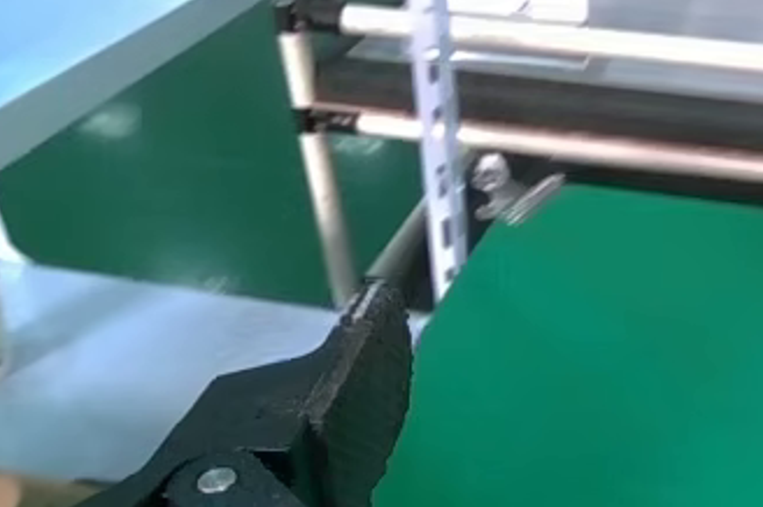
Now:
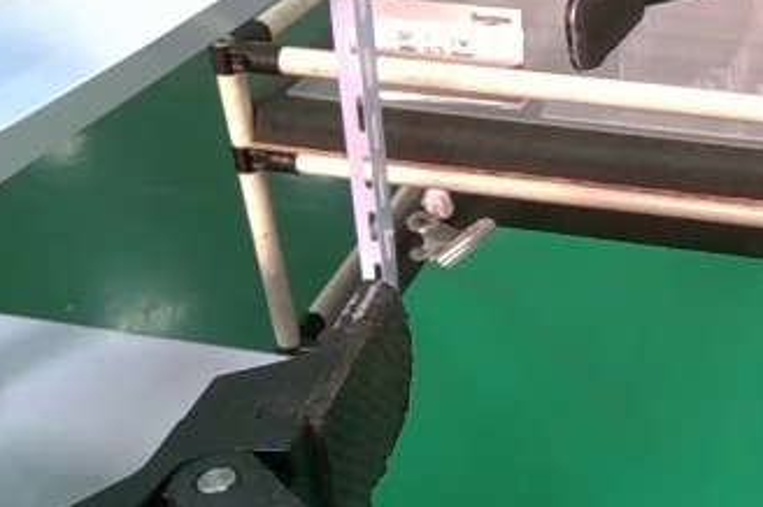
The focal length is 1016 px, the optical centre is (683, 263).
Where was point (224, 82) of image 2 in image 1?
[286, 41]
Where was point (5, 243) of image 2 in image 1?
[72, 204]
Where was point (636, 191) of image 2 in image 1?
[700, 152]
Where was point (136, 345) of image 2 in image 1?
[201, 303]
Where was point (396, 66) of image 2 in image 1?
[459, 24]
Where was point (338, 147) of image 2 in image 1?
[402, 105]
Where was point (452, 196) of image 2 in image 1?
[509, 160]
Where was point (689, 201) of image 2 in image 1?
[755, 162]
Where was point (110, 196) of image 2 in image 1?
[167, 165]
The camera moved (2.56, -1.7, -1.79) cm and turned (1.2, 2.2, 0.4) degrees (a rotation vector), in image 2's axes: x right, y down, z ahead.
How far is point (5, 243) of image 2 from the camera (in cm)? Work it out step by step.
In image 1: (72, 204)
Lens distortion: too large to triangulate
Estimated depth ≈ 214.3 cm
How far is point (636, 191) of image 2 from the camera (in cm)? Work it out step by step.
In image 1: (700, 152)
Lens distortion: small
Without the rotation = (700, 152) rotated by (-1.2, -2.2, -0.4) degrees = (660, 173)
Disparity in x = 660 − 636 = 24 px
Pixels from centre = 660 − 683 = -23 px
Depth = (focal length × move right − pixels from centre × move ahead) / disparity = (1016 × 2.56 − (-23) × (-1.79)) / 24 = (2600.96 − 41.17) / 24 = 2559.79 / 24 = 106.7 cm
